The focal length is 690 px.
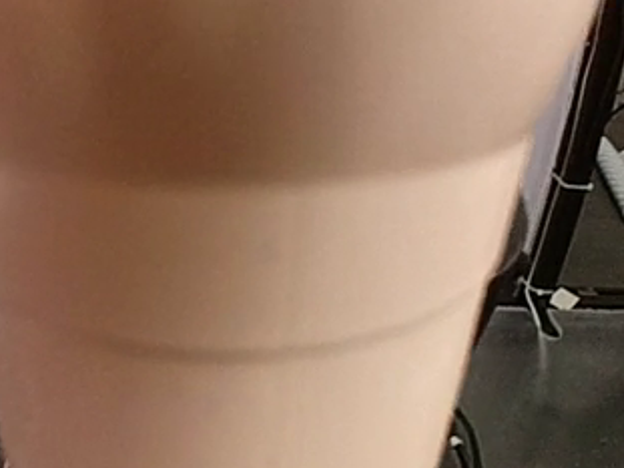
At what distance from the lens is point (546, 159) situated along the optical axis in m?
0.705

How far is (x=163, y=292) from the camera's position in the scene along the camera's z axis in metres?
0.035

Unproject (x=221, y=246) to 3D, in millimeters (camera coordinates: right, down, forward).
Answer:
(-5, 1, 34)

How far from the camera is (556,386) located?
640mm

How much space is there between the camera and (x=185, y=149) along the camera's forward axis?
3.3 centimetres

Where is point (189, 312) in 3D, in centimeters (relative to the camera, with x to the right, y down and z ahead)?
(-0.6, 0.4, 3.5)

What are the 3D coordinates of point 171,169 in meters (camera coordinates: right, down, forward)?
(-0.007, -0.003, 0.033)

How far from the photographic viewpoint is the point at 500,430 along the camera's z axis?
1.880 ft

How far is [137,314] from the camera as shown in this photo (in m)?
0.035

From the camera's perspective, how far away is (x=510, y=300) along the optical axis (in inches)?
30.04

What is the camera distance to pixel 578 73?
65.3 cm

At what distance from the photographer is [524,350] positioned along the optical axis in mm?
687
